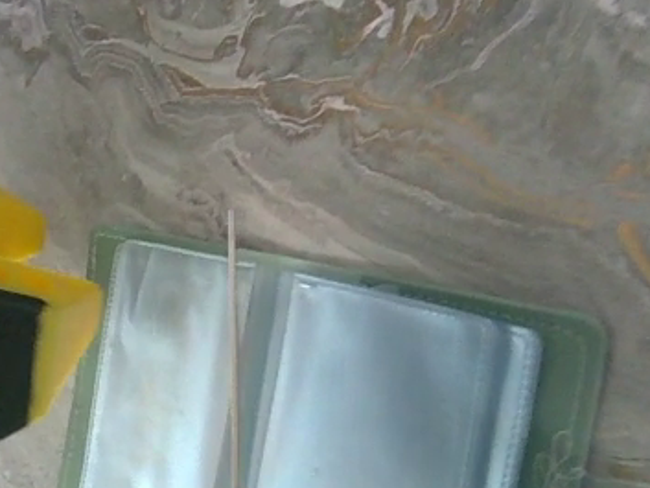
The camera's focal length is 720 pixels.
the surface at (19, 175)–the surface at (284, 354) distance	14.6 centimetres
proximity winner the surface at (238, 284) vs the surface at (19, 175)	The surface at (238, 284)
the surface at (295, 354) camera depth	19.5 centimetres
